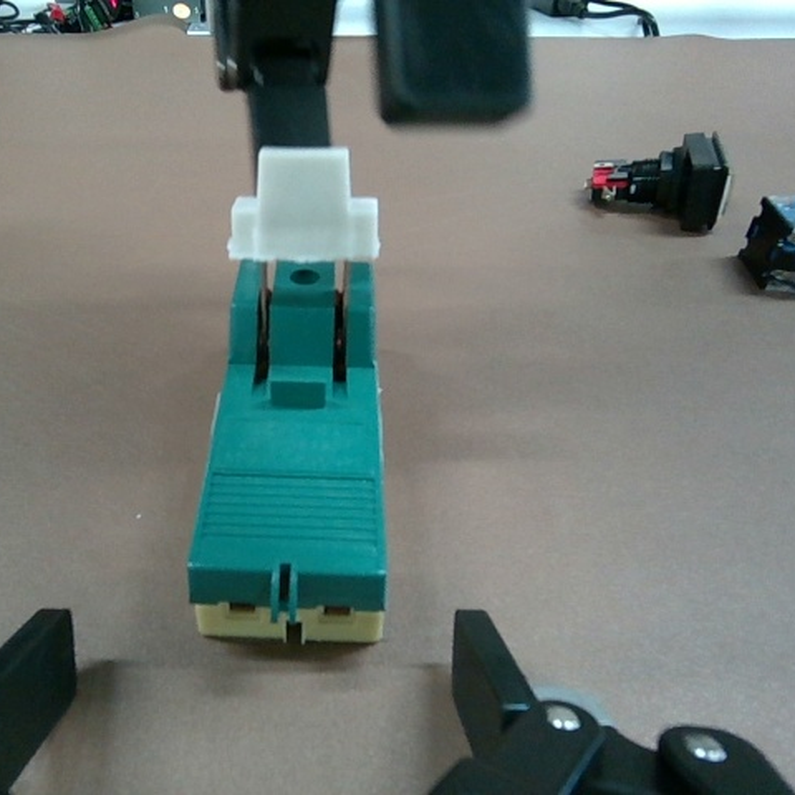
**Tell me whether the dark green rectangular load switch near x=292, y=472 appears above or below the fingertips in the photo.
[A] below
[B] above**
[B]

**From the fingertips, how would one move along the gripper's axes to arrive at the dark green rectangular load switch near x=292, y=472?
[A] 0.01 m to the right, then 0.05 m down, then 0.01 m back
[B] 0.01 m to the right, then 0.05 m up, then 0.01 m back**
[B]

